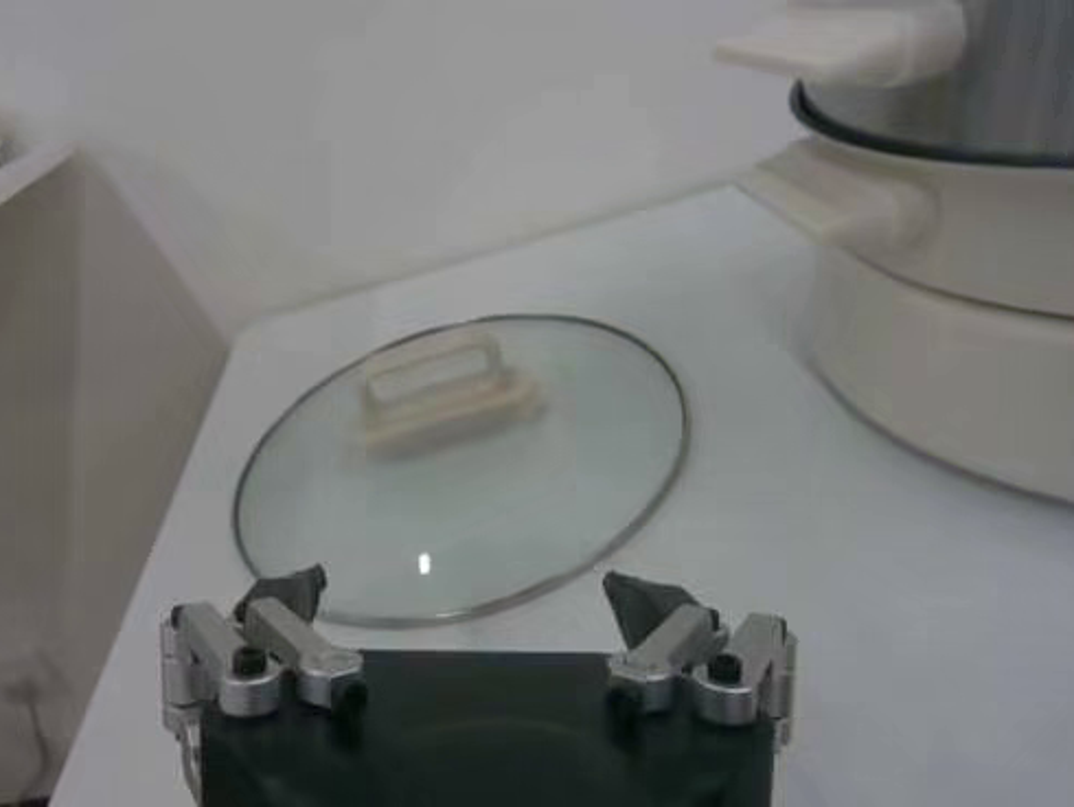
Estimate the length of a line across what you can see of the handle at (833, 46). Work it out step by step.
Real span ≈ 8.6 cm
Endpoints: (715, 52), (965, 41)
Span in pixels = sqrt((965 - 715)^2 + (52 - 41)^2) = 250 px
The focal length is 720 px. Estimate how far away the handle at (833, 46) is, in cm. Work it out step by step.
Distance = focal length * real span / span in pixels = 720 * 8.6 / 250 = 24.8 cm
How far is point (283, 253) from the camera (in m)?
0.659
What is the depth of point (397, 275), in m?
0.672
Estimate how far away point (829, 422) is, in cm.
37.7
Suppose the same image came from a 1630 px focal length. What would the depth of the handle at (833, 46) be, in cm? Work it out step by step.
Distance = focal length * real span / span in pixels = 1630 * 8.6 / 250 = 56.1 cm
